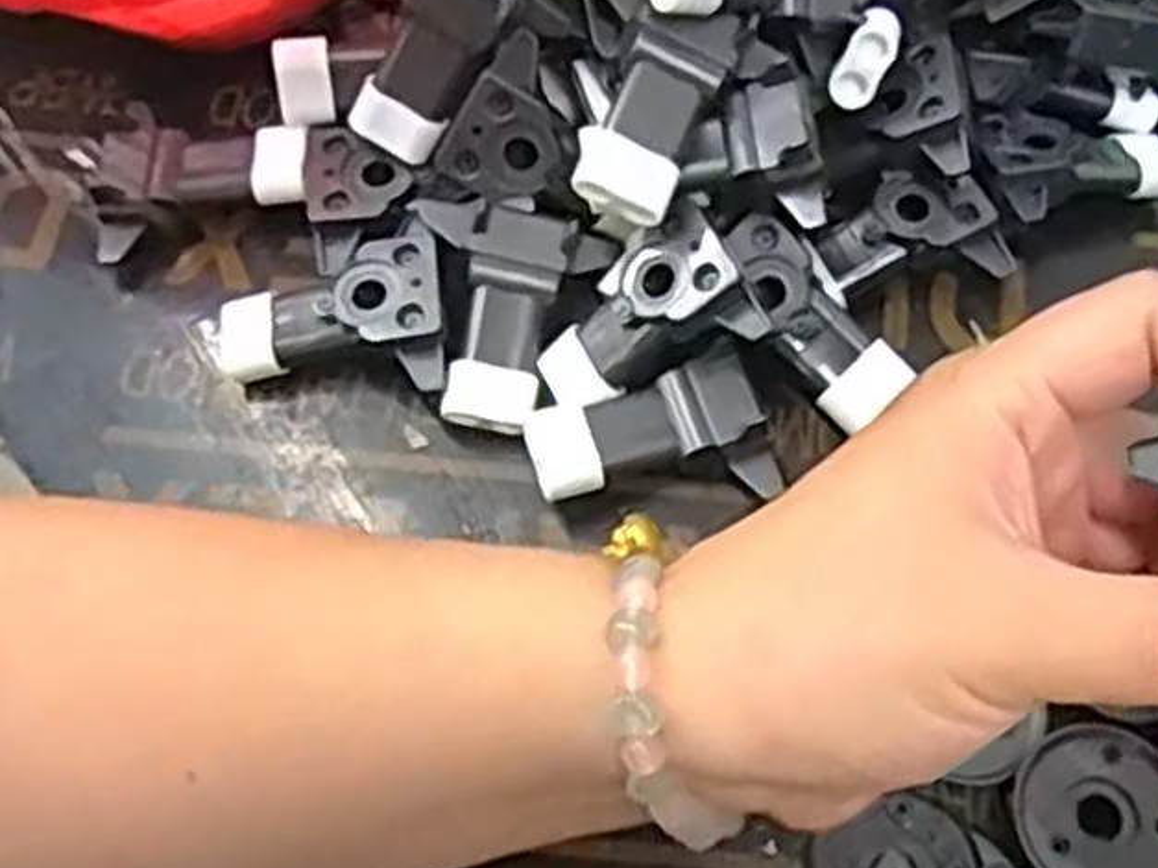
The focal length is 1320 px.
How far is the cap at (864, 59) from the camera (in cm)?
37.6
